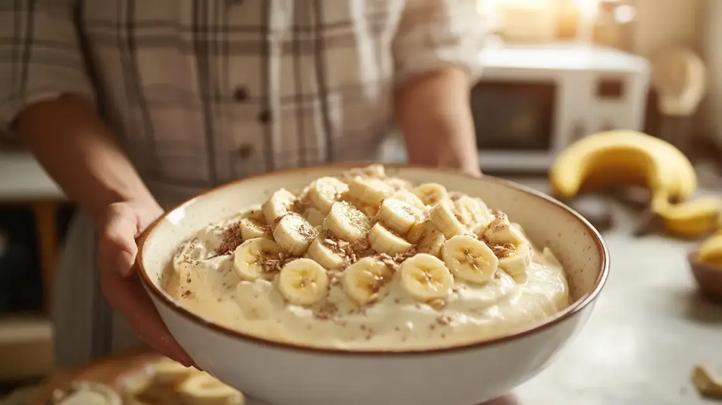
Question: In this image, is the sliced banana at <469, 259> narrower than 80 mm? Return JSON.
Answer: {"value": true}

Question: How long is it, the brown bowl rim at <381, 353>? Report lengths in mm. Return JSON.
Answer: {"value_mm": 260}

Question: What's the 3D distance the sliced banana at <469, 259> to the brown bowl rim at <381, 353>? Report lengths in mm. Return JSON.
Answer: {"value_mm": 111}

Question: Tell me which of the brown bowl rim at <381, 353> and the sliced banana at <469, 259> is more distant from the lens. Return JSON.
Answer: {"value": "sliced banana"}

